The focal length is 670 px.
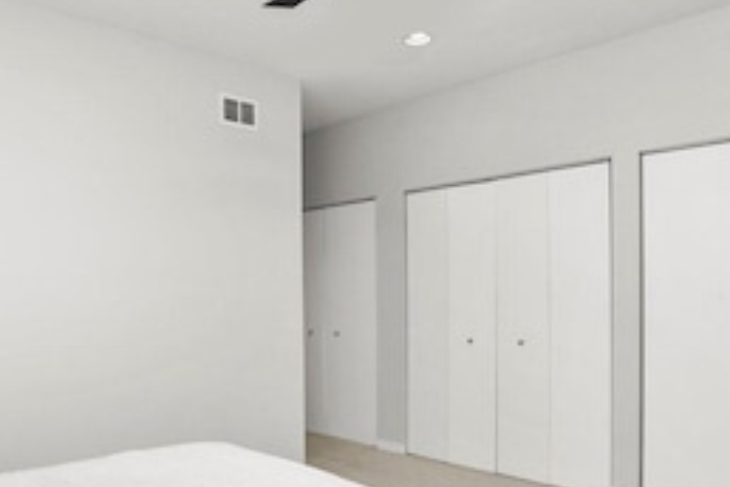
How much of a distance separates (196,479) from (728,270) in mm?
2929

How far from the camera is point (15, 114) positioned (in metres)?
3.11

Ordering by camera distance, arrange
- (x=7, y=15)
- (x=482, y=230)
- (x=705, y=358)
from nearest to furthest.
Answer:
(x=7, y=15), (x=705, y=358), (x=482, y=230)

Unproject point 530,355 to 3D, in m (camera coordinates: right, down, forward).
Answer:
(1.01, 0.73, 4.38)

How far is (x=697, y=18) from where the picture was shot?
3808 millimetres

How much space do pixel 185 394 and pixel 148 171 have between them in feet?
4.13

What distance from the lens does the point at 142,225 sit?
3563mm

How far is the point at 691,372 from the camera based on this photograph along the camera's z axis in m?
3.74

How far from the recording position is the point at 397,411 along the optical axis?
5.10 m

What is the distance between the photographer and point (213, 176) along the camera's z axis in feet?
12.9

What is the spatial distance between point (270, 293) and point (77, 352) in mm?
1291

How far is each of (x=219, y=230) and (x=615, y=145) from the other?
2.32 meters

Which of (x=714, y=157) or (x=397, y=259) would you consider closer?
(x=714, y=157)

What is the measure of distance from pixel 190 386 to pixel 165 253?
77 cm

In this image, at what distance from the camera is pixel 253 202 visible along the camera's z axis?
4.14 metres

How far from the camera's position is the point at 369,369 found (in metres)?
5.33

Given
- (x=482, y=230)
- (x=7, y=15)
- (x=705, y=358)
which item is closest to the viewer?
(x=7, y=15)

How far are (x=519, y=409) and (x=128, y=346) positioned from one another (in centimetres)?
249

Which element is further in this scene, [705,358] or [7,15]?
[705,358]

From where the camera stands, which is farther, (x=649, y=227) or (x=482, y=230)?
(x=482, y=230)

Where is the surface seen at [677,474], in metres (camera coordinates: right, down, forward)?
(1.64, 1.26, 3.75)

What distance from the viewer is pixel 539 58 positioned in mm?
4359

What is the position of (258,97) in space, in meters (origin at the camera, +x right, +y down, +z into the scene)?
(-0.70, -0.89, 4.26)
